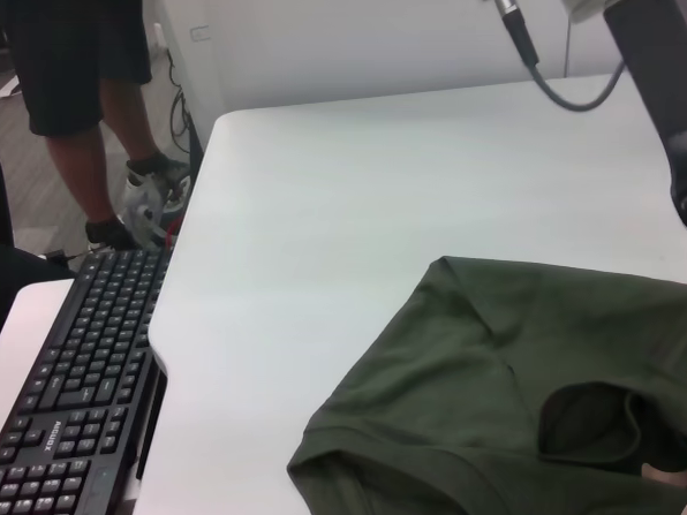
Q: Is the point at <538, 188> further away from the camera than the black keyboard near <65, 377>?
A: No.
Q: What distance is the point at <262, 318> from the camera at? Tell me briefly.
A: Approximately 477 mm.
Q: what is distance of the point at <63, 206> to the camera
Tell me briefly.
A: It's 2212 mm away.
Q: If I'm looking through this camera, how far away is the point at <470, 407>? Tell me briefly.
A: Roughly 395 mm.
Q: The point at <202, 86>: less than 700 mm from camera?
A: No.
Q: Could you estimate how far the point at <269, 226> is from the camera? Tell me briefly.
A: Depth: 574 mm.
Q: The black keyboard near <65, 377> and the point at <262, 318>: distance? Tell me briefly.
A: I'd say 355 mm.
